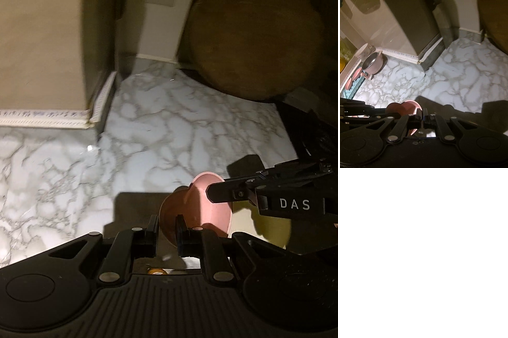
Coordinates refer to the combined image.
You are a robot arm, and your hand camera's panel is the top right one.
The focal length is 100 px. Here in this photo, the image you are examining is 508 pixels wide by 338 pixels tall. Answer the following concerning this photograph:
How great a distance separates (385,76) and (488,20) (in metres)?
0.51

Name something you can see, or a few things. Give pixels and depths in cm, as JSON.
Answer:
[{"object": "blue rack", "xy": [355, 85], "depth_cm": 49.7}, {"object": "pink pot", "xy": [374, 63], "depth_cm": 43.3}]

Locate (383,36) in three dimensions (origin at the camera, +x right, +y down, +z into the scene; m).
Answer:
(-0.160, -0.190, 0.328)

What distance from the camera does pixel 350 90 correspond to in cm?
49.3

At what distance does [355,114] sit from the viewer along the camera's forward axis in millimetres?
130

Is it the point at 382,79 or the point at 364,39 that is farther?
the point at 364,39

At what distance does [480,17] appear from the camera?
9.34 inches

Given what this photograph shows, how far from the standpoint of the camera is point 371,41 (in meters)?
0.47

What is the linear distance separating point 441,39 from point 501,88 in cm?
28.6

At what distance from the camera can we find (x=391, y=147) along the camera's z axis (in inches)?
1.78

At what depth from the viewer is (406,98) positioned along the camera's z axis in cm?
34.4

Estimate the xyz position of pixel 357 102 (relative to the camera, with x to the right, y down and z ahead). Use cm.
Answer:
(-12.5, 3.4, 14.9)

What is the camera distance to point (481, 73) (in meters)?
0.29

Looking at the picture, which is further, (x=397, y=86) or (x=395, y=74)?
(x=395, y=74)

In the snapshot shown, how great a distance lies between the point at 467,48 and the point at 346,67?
0.72 metres

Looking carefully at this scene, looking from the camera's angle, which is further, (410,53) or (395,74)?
(395,74)

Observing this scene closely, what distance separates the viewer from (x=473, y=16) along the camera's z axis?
26.8cm

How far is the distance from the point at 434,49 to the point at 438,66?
0.07m
